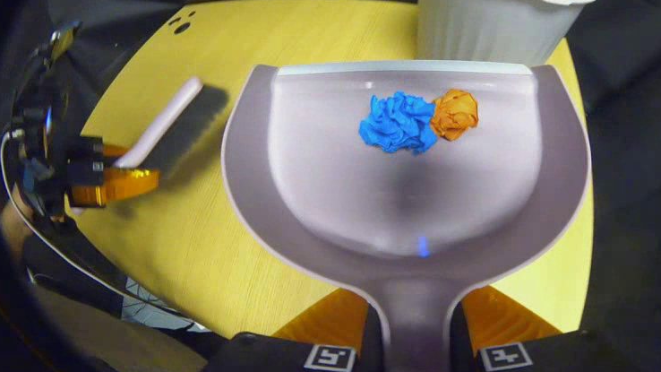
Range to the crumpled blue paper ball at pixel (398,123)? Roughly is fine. approximately 17 cm
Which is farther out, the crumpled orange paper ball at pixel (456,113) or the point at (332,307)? the crumpled orange paper ball at pixel (456,113)
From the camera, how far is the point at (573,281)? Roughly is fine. approximately 17 cm
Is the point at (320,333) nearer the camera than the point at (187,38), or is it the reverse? the point at (320,333)
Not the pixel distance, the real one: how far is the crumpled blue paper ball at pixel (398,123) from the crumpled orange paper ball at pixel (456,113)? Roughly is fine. approximately 4 cm
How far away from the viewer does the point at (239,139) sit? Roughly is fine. approximately 17 cm
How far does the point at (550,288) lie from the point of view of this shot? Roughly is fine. approximately 18 cm
